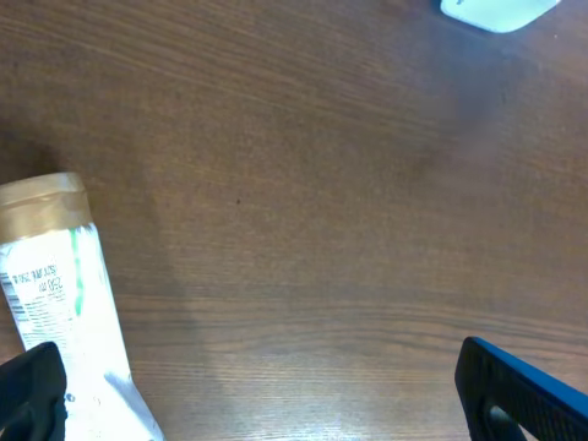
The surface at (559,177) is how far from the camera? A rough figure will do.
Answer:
Approximately 16 inches.
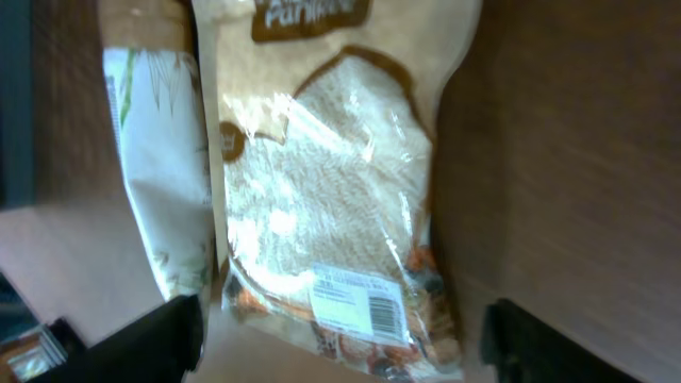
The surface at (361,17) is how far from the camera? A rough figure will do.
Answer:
Approximately 6 inches.
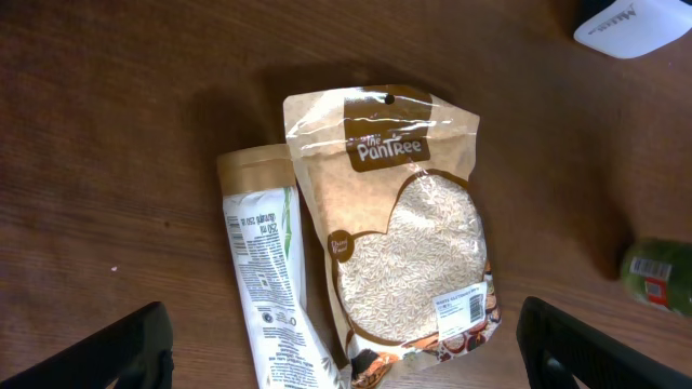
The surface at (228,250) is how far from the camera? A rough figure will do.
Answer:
Approximately 10 inches.
